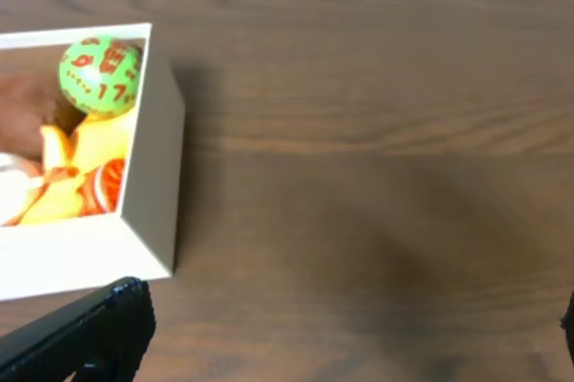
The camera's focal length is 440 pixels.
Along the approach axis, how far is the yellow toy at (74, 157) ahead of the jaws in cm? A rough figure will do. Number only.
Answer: 23
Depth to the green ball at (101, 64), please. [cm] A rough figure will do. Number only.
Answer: 34
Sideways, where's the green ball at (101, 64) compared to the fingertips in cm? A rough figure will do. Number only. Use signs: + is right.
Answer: -20
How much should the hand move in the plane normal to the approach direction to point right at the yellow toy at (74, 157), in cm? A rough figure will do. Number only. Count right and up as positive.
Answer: [-21, -7]
